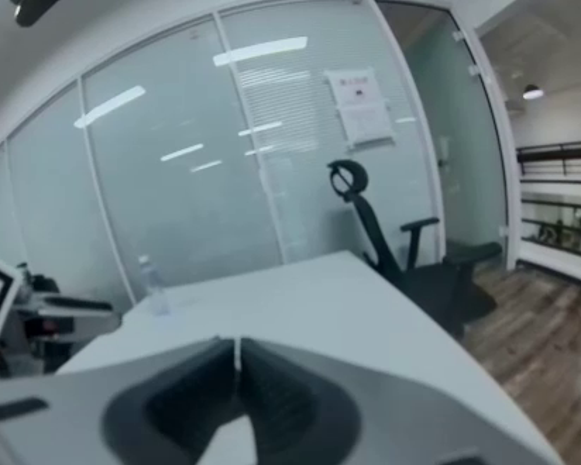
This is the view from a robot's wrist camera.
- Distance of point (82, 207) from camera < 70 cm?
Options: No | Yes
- No
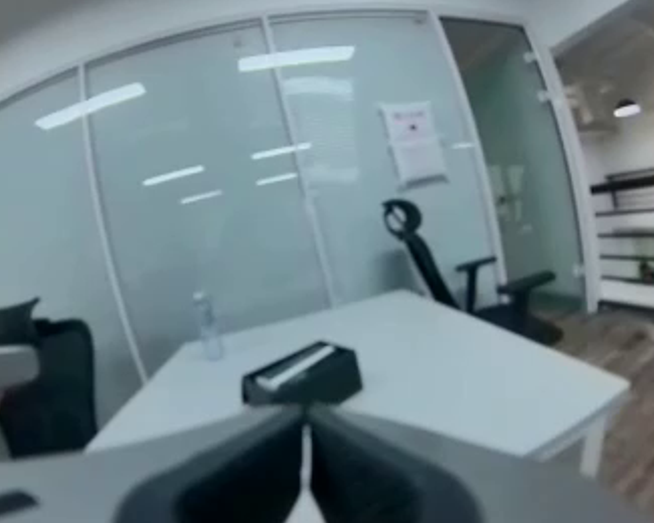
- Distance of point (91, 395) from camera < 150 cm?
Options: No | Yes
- Yes
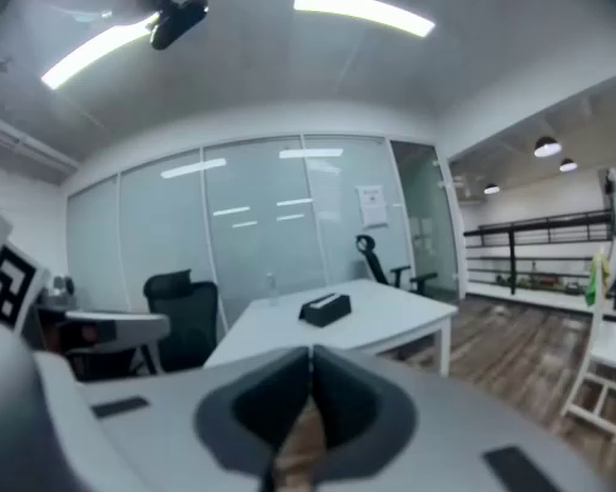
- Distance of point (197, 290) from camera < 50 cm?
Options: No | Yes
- No
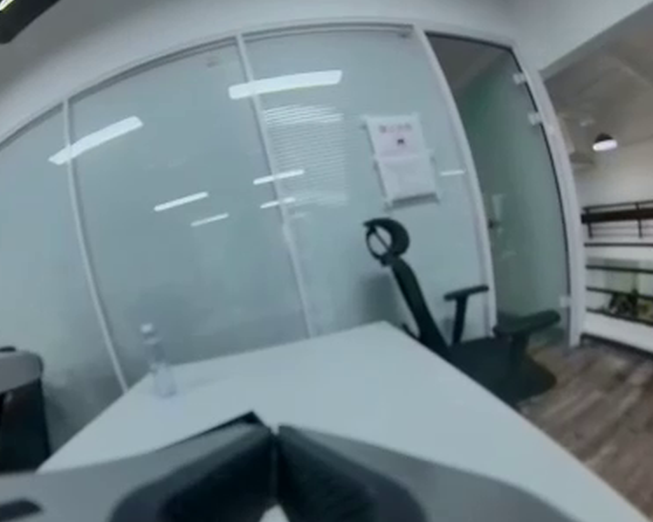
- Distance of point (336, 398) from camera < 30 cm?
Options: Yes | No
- No
